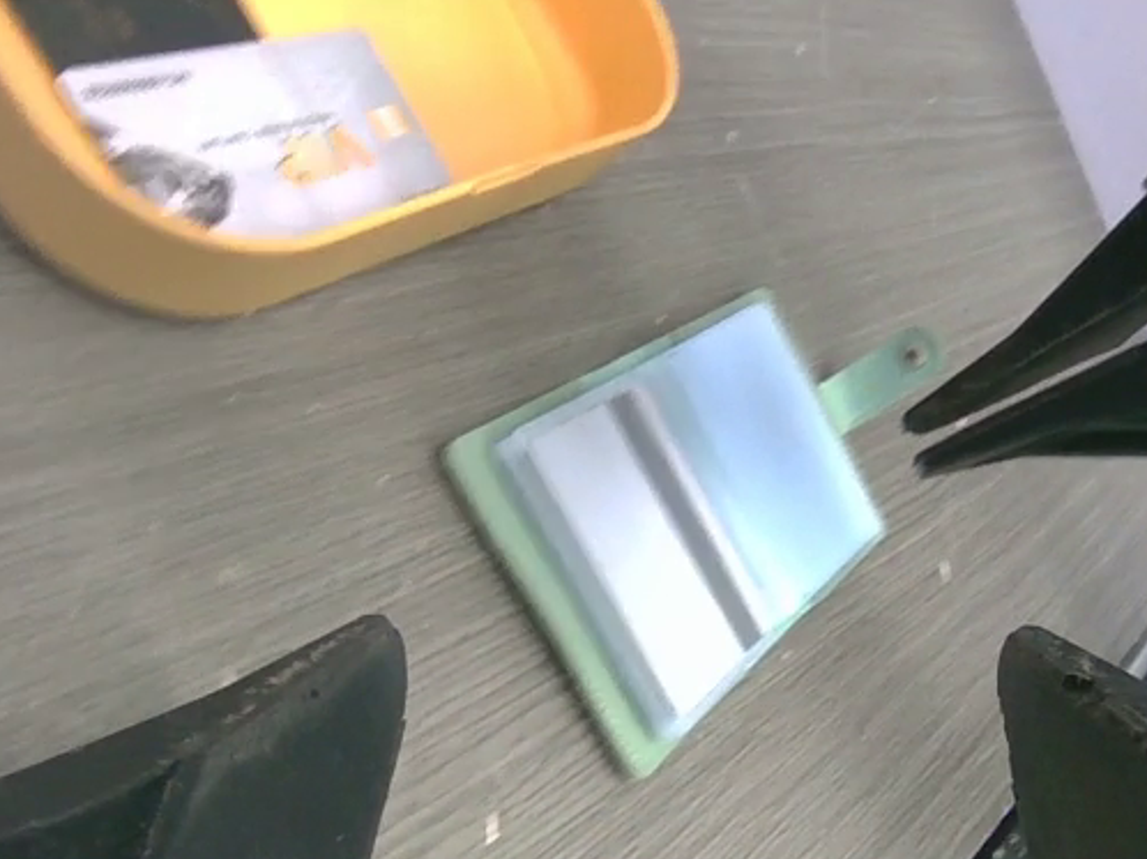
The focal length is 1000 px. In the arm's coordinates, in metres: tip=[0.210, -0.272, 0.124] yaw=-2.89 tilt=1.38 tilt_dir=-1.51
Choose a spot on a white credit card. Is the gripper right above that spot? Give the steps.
White credit card: at (266, 139)
Where the gripper would land: (357, 757)
Error right in the picture ≈ -0.052 m
Error up in the picture ≈ 0.142 m
Picture right, in the arm's axes = (cos(yaw), sin(yaw)) = (cos(-2.89), sin(-2.89)) = (-0.969, -0.249)
Picture up, in the arm's axes = (-sin(yaw), cos(yaw)) = (0.249, -0.969)
Move = error right * picture right + error up * picture up = -0.052 * (-0.969, -0.249) + 0.142 * (0.249, -0.969) = (0.086, -0.125) m
New position = tip + move = (0.210, -0.272) + (0.086, -0.125) = (0.296, -0.397) m
Distance to move = sqrt(0.086^2 + (-0.125)^2) = 0.152 m
Lined up (within 0.02 m)? 0.152 >= 0.02, so no
